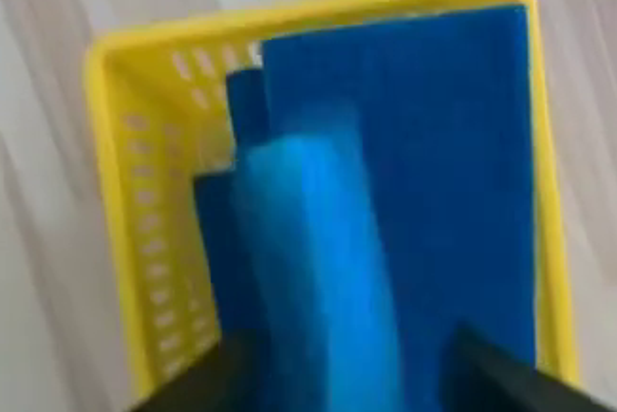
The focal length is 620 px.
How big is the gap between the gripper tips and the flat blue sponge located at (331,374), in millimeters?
12 millimeters
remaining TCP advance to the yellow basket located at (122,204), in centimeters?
6.1 centimeters
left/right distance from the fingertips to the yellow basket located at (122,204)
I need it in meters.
left 0.057 meters
